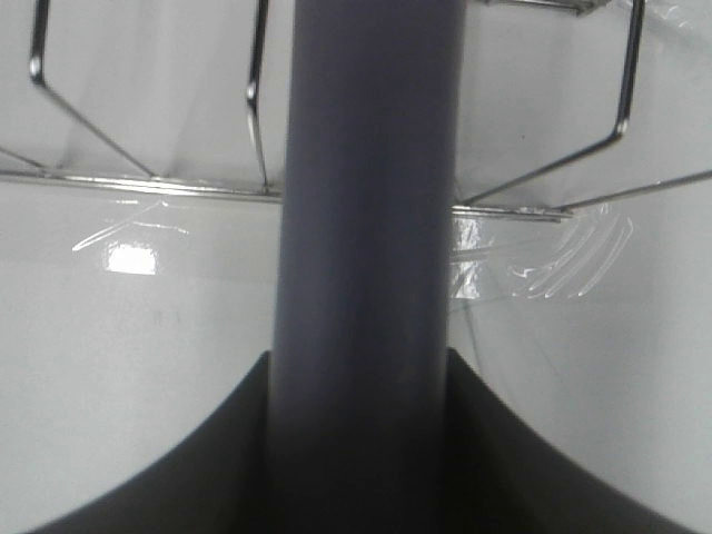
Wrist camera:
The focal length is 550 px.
Pixel x=221, y=427 sits 8.4 cm from the camera.
By my estimate, pixel x=376, y=340 is 8.9 cm from the camera.
Pixel x=464, y=259 sits 22.0 cm from the camera.
The estimated depth of pixel x=630, y=275 from the camera is 22.7 cm.
Measured from the camera, pixel x=60, y=285 is 20.6 cm away.
The camera is separated from pixel x=195, y=265 by 21.1 cm.
Along the camera's viewing axis, pixel x=137, y=447 is 20.9 cm out.
